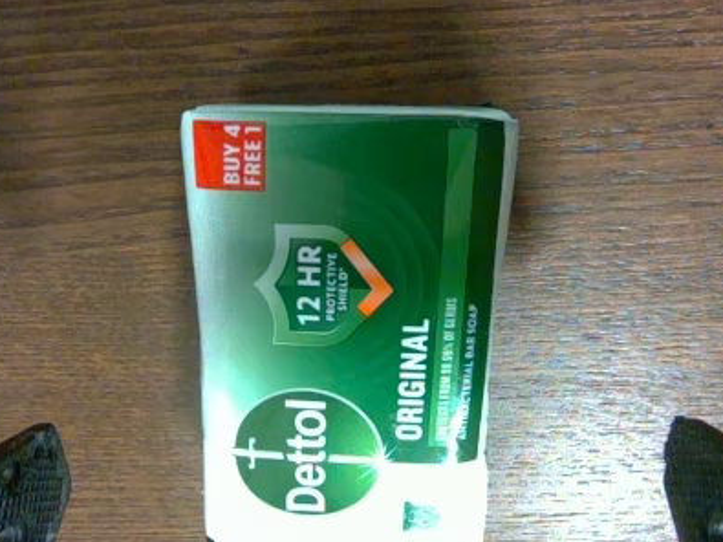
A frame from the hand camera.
shift to point the gripper at the green Detol soap box at (348, 196) - left by 0.000 meters and up by 0.037 meters
the green Detol soap box at (348, 196) along-axis offset from the fingertips - 0.020 meters
